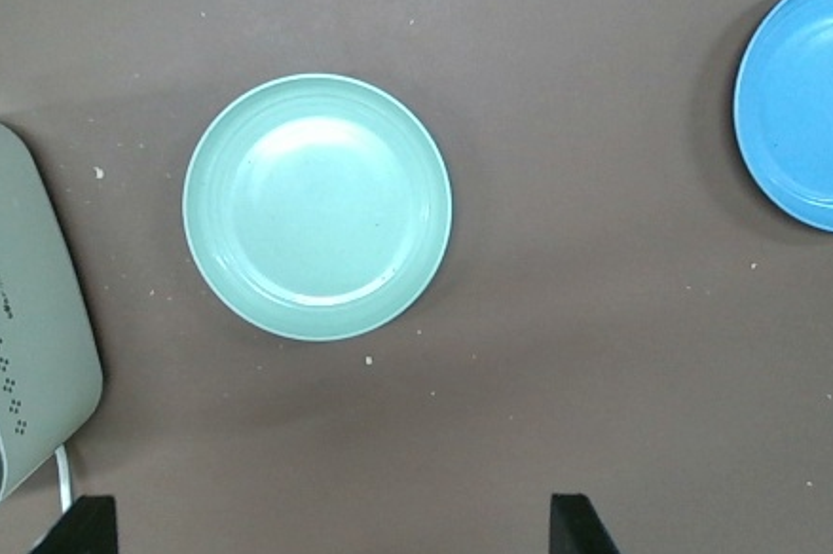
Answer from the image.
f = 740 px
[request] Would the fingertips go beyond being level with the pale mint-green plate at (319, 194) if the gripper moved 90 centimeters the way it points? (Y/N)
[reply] Y
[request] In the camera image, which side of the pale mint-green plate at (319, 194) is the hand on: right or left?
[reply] right
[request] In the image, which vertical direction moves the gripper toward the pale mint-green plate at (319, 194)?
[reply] up
